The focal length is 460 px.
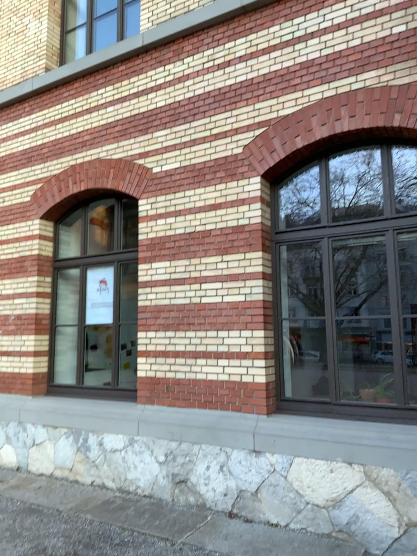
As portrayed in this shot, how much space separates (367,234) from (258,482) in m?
2.47

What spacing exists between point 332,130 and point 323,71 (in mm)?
606

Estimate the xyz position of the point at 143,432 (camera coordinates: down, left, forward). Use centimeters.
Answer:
(169, 68, 489)

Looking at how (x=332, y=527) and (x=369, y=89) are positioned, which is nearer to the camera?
(x=332, y=527)

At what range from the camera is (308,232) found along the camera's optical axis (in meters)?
4.53

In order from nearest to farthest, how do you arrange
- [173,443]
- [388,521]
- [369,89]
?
[388,521] < [369,89] < [173,443]

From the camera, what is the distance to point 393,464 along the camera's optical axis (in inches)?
144

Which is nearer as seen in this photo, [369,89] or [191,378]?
[369,89]

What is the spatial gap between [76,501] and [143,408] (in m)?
1.07

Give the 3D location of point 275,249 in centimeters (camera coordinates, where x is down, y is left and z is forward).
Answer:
(-22, -68, 462)

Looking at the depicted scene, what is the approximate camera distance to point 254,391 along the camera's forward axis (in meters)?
4.45

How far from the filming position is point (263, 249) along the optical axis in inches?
180

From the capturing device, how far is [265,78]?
484cm

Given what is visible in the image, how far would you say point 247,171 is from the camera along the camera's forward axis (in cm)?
475

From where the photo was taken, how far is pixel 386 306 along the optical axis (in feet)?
13.8

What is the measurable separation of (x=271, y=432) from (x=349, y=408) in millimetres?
745

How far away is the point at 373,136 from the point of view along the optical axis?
14.1 ft

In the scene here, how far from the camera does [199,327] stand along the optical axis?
190 inches

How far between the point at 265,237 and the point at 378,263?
1.08 m

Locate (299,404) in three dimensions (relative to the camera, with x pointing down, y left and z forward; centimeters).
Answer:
(126, -88, 443)

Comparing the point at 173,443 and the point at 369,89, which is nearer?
the point at 369,89

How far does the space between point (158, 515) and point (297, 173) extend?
11.5ft

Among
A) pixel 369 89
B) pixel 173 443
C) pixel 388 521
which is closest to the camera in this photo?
pixel 388 521
